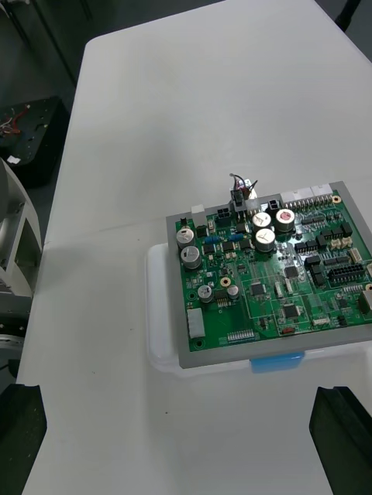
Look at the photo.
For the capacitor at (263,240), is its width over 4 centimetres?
No
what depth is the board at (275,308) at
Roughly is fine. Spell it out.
Twenty-six centimetres
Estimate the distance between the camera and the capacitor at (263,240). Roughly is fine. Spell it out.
Twenty-eight centimetres
